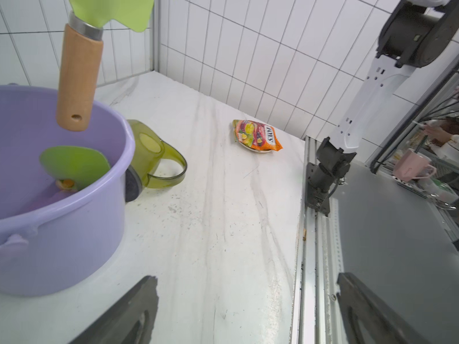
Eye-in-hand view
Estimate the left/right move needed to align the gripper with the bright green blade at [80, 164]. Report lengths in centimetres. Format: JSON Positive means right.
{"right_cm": -17.0}

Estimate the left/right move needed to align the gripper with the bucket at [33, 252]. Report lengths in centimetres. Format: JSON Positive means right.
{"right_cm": -18.5}

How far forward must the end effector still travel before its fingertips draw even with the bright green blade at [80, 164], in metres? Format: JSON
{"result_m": 0.126}

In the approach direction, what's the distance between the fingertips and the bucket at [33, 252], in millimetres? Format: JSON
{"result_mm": 62}

